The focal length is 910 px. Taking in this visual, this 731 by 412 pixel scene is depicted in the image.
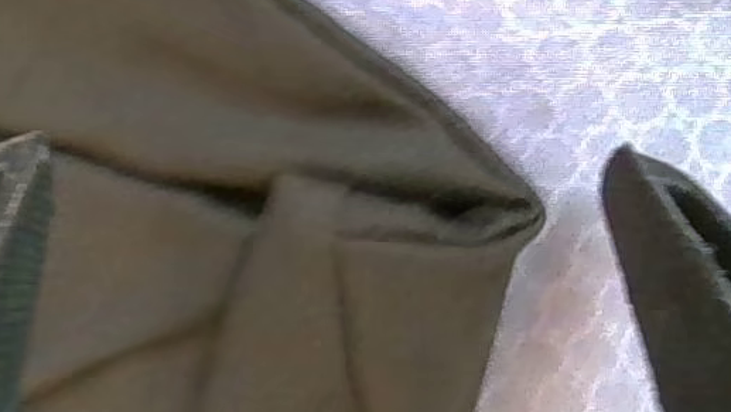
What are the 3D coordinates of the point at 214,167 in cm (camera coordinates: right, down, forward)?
(-2.7, -0.7, 15.8)

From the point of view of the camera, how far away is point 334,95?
0.15 meters

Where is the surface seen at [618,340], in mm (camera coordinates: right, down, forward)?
(39, 21, 153)

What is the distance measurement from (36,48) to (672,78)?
0.355ft

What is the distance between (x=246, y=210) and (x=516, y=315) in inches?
1.93

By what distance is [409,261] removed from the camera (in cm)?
15.2

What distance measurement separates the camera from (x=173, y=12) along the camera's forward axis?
0.504 ft

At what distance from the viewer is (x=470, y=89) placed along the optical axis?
15.2 cm

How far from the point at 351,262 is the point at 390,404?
0.03 m

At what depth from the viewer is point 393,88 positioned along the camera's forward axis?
150 mm

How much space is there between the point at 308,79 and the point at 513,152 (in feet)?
0.12

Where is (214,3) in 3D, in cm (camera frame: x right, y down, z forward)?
(-2.6, -3.4, 15.2)

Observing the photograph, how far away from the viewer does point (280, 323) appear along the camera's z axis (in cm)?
15.8

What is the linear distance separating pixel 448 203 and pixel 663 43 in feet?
0.14

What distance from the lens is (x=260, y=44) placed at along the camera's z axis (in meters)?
0.15

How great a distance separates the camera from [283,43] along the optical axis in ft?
0.49

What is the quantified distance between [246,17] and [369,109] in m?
0.03

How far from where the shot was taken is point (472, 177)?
0.15 m
